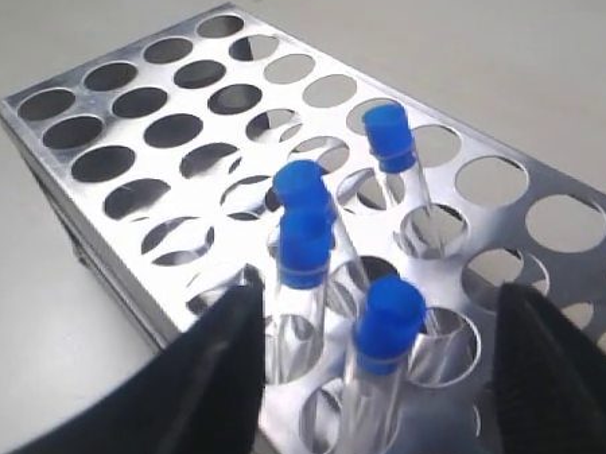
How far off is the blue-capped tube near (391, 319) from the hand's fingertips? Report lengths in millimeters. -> 3 mm
